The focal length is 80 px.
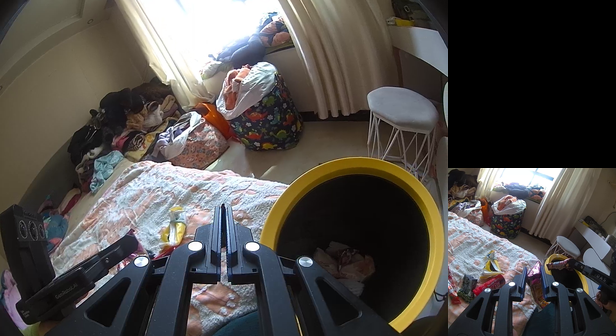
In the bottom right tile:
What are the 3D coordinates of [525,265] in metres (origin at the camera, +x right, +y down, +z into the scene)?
(-0.024, 0.051, 0.305)

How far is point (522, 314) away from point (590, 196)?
1626 millimetres

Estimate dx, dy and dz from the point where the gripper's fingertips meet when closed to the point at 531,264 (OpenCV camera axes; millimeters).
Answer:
(-2, 18, 199)

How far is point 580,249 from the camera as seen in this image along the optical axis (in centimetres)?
141.9

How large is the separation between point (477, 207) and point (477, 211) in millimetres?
70

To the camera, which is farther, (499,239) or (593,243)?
(593,243)

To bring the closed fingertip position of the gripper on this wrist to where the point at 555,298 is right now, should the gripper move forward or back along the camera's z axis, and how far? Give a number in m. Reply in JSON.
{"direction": "back", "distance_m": 0.064}

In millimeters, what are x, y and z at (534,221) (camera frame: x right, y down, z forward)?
(48, -496, 1217)

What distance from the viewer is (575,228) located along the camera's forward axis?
3.898ft

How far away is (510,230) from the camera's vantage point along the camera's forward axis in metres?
1.129

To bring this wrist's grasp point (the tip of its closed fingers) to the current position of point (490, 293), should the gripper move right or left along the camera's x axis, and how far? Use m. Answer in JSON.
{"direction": "left", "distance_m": 0.040}

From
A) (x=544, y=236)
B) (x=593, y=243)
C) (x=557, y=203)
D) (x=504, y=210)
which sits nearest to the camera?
(x=593, y=243)

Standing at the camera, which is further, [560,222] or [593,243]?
[560,222]

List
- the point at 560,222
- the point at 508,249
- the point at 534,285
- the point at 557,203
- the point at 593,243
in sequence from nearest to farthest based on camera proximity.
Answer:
the point at 534,285, the point at 508,249, the point at 593,243, the point at 557,203, the point at 560,222

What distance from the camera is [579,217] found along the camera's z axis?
114.5cm

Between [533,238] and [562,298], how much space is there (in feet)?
4.977

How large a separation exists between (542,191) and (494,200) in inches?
38.49

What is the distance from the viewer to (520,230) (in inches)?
59.21

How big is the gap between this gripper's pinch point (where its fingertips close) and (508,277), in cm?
12.9

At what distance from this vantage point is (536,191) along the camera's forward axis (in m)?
1.110

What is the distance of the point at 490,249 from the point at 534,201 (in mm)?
1253

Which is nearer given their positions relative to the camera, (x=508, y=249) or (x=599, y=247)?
(x=508, y=249)

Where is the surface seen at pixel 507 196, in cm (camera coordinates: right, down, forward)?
(-35.1, -79.4, 90.5)

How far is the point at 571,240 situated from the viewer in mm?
1392

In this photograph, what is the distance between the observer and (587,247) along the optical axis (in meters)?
1.272

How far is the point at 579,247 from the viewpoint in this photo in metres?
1.416

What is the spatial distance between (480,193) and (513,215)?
100.7cm
